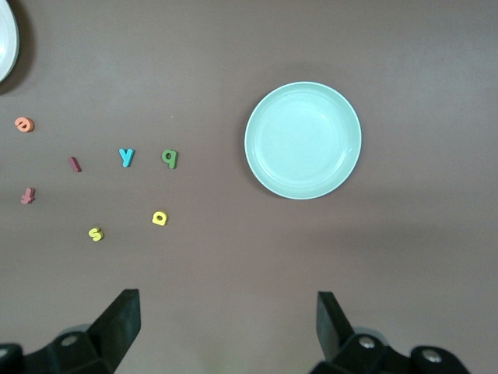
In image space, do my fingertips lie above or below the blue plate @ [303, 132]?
Below.
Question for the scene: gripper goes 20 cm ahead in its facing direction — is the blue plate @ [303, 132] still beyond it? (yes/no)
Yes.
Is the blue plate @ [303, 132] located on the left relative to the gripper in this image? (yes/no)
No.
